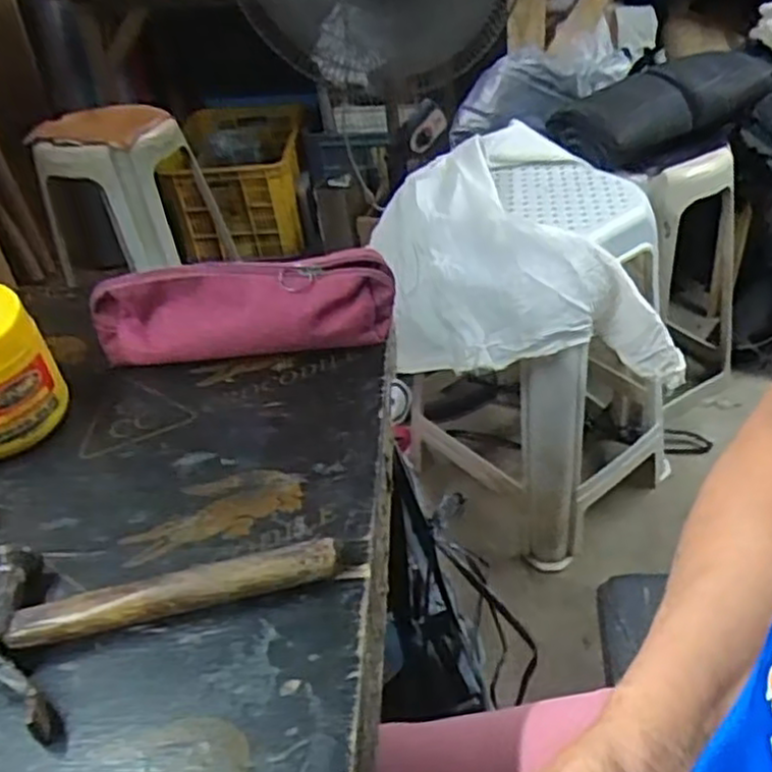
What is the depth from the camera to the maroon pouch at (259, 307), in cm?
57.8
